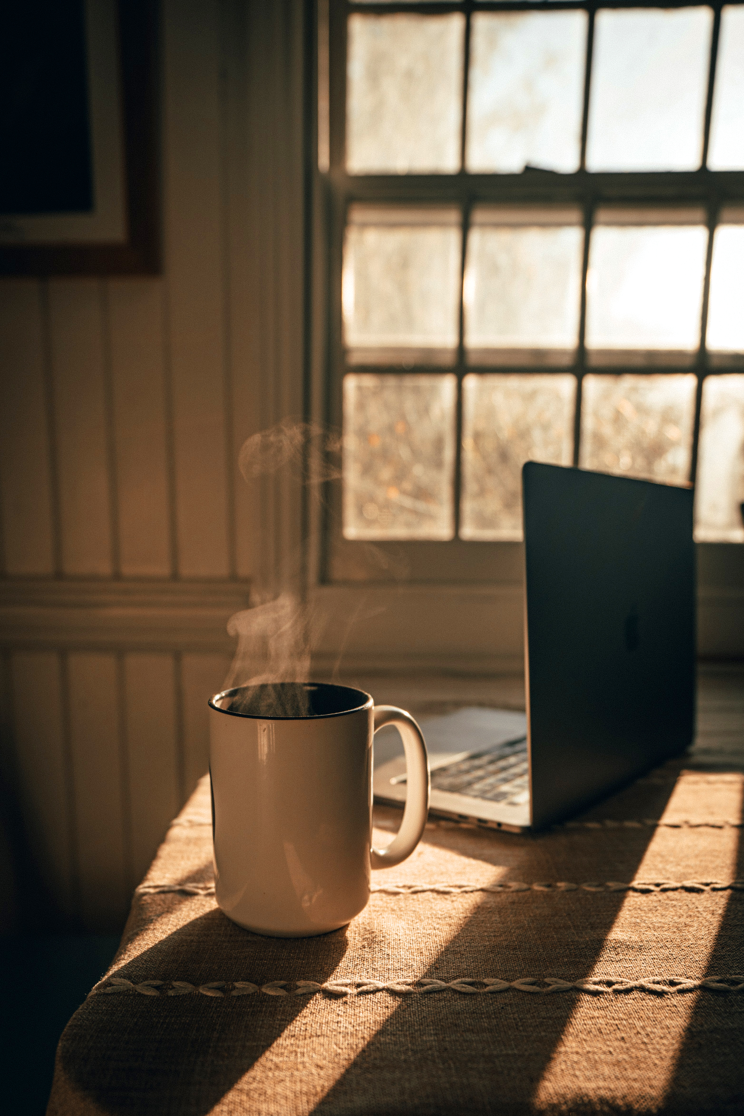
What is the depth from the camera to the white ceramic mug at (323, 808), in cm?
45.0
